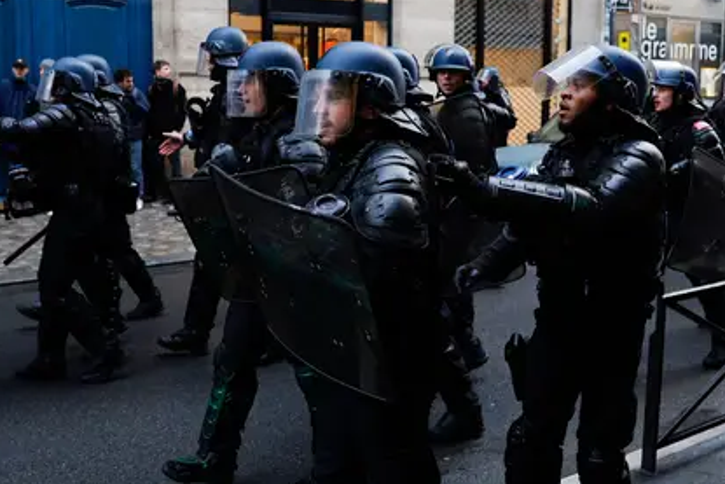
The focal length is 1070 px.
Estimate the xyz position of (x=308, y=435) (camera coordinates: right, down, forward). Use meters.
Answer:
(-0.27, 0.98, 5.34)

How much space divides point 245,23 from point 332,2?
1686mm

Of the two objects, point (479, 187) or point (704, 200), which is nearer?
point (479, 187)

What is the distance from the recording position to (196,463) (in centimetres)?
449

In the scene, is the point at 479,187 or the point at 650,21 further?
the point at 650,21

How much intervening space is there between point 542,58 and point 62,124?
50.0ft

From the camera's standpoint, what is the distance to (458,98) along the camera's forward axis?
6.96 metres

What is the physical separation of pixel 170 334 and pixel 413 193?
491 cm

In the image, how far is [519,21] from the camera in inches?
760

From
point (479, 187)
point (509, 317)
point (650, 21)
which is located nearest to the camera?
point (479, 187)

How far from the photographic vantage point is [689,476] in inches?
191

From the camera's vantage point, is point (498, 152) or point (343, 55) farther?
point (498, 152)

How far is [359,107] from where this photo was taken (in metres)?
2.95

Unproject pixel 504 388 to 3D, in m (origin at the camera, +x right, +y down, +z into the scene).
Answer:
(0.82, 0.86, 6.26)

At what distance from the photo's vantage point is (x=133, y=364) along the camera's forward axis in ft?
21.8

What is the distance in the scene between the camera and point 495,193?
287 centimetres

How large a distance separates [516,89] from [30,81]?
9.35 m

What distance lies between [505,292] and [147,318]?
306 centimetres

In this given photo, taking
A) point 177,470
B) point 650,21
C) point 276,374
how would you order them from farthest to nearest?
1. point 650,21
2. point 276,374
3. point 177,470

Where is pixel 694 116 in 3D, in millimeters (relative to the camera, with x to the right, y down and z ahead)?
(2012, -761, 6698)

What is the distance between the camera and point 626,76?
3431 mm

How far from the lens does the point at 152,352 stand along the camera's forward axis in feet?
22.8

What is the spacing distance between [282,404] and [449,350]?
1385 mm
